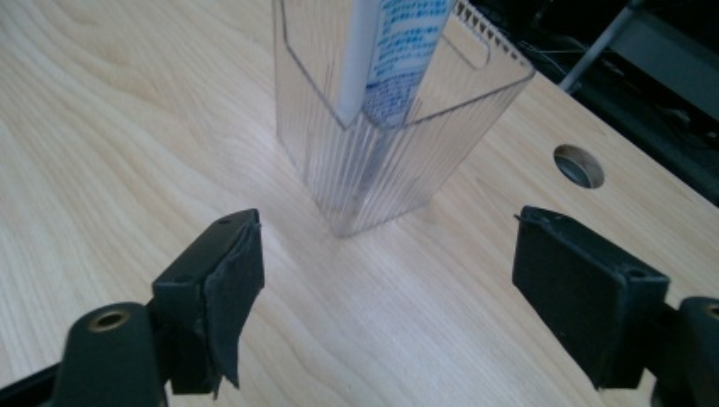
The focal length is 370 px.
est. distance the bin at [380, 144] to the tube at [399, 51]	1.9 in
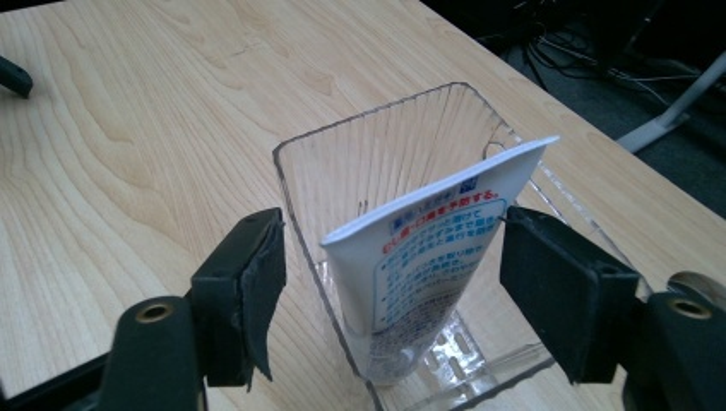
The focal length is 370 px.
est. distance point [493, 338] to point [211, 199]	7.9 in
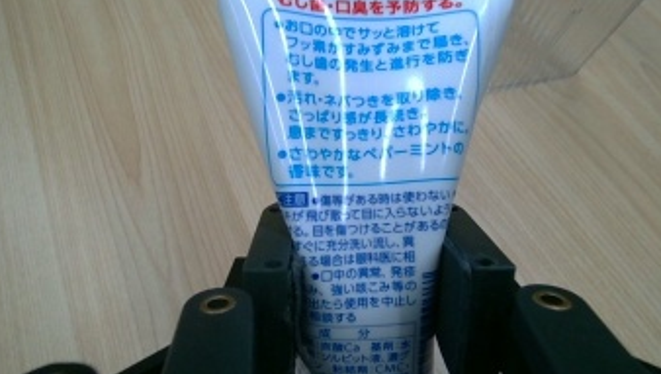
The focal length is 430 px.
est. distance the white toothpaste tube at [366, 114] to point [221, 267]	4.8 in
